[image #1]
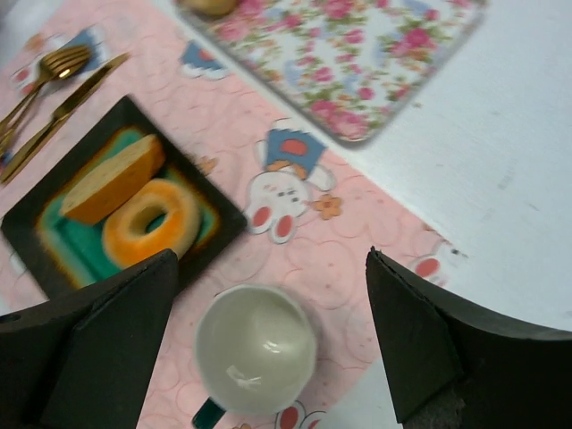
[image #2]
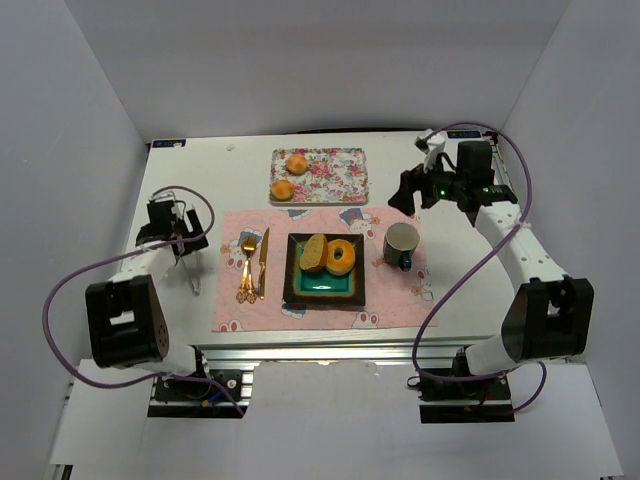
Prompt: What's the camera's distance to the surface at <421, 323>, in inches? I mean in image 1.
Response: Roughly 3.7 inches from the viewpoint.

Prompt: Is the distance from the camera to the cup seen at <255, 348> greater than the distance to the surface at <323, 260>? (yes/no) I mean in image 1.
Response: No

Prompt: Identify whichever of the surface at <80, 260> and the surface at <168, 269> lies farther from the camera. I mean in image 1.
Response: That's the surface at <80, 260>.

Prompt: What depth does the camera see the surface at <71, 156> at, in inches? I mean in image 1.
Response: The depth is 15.0 inches.

